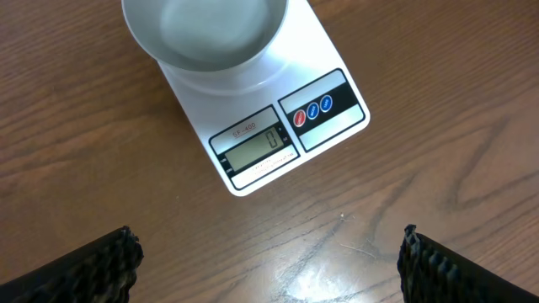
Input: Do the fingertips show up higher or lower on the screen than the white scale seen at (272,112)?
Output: lower
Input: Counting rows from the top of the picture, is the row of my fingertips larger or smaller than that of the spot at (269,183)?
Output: larger
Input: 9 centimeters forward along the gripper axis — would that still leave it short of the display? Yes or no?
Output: yes
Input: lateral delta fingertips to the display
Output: left: 0.5 centimeters
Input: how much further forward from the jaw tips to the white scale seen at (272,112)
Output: 17.0 centimeters
